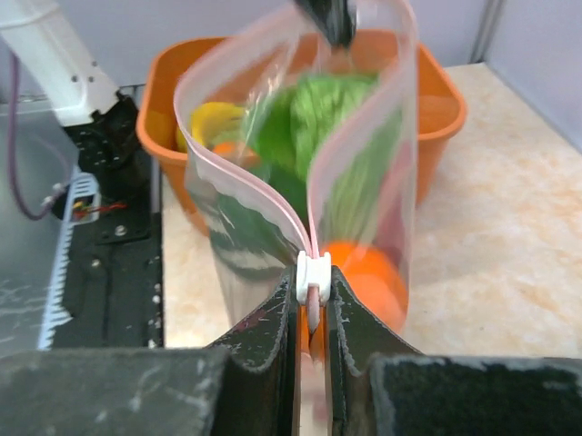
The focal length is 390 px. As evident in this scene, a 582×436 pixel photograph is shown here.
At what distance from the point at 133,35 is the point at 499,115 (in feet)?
2.319

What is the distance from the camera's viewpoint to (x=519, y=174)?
618mm

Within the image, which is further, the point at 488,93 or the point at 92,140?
the point at 488,93

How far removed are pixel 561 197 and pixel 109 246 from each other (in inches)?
26.38

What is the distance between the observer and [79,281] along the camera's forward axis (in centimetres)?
50.7

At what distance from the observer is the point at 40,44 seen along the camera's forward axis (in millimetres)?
424

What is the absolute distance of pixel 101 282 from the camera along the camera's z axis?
0.505m

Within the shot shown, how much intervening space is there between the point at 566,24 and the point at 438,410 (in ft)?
2.873

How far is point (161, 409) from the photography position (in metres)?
0.031

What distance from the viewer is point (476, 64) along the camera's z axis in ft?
2.820

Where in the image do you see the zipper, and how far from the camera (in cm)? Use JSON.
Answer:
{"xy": [314, 277], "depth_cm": 12.0}

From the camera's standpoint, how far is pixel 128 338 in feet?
1.503

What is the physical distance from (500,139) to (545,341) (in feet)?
1.278

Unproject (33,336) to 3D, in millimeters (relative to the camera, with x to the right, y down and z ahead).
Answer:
(-287, 133, 461)

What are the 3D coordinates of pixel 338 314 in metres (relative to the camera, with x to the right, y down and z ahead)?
(0.012, 0.024, 0.096)

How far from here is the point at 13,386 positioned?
1.32 inches

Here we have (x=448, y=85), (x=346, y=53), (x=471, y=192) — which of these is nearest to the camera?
(x=346, y=53)

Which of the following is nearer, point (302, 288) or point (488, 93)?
point (302, 288)
